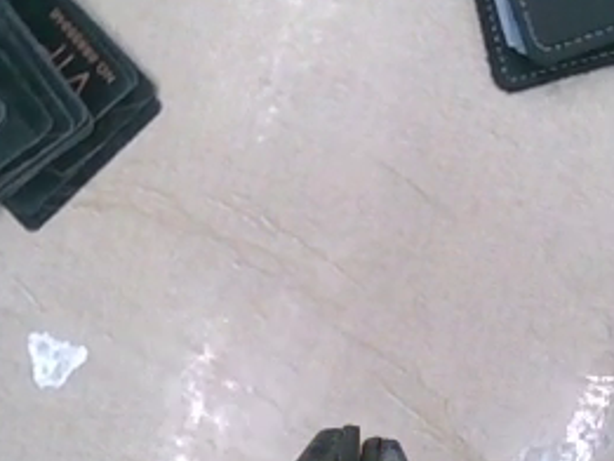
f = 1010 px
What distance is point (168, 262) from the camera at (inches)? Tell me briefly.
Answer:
Looks like 11.8 inches.
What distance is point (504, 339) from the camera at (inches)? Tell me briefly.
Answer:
Looks like 11.7 inches.
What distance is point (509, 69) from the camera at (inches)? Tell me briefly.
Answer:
Looks like 11.4 inches.
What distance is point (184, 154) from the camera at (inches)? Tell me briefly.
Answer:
Looks like 11.8 inches.
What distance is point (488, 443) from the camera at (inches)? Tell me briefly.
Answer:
Looks like 11.8 inches.
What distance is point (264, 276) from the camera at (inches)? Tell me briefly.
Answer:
Looks like 11.8 inches.
